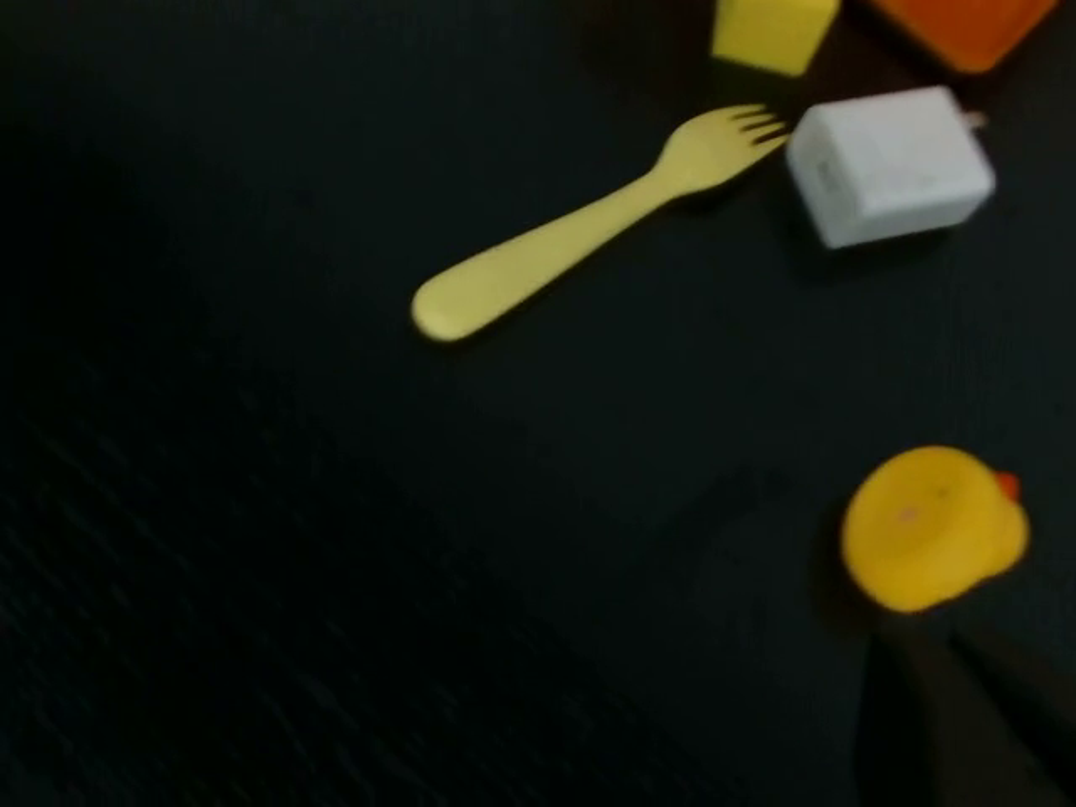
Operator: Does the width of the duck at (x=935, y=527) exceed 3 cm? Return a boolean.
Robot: True
